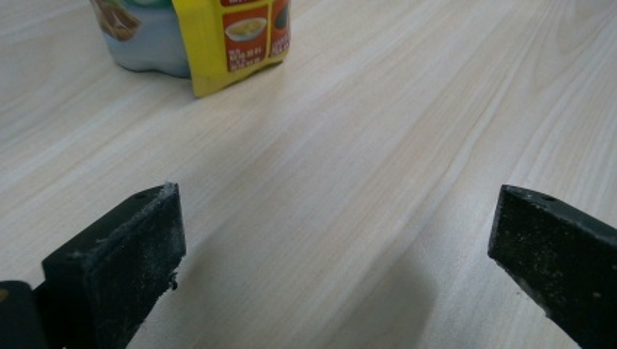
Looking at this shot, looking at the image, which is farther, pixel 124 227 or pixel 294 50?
pixel 294 50

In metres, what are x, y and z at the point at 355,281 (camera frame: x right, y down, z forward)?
(0.016, 0.037, 0.109)

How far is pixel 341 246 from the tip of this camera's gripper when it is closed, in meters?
0.018

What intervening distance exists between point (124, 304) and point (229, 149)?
0.074 meters

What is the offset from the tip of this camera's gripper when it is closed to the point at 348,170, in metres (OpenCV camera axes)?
(0.007, -0.009, 0.015)

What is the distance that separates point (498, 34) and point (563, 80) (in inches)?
1.69

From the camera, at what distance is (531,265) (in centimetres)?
7.1

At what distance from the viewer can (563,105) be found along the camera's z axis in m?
0.160

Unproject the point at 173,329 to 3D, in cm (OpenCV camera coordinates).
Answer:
(-4.1, 4.7, 9.6)

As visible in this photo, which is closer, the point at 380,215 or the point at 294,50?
the point at 380,215

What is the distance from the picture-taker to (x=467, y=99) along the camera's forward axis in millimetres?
154

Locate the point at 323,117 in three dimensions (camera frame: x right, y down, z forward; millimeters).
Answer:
(7, -25, 139)

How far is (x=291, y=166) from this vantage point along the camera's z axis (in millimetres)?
126

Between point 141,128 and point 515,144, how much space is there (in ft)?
0.536

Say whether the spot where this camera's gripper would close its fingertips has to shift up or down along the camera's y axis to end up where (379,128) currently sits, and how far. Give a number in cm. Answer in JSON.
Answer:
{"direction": "up", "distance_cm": 2.8}

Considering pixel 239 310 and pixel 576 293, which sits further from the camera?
pixel 239 310

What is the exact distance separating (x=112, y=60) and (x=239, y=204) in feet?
0.297

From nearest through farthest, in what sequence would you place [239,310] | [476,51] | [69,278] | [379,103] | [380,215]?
1. [69,278]
2. [239,310]
3. [380,215]
4. [379,103]
5. [476,51]

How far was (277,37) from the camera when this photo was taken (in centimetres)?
12.7

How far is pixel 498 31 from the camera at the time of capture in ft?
0.595

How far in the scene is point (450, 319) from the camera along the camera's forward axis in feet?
0.349

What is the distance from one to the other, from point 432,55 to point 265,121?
98 mm

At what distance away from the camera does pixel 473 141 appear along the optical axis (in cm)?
14.2

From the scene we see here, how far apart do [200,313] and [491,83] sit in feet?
0.552

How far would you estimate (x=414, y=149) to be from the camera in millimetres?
137

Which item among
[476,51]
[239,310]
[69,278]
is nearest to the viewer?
[69,278]

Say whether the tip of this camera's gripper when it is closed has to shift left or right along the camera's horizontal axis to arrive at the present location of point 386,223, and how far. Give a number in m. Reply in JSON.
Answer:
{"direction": "right", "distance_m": 0.020}
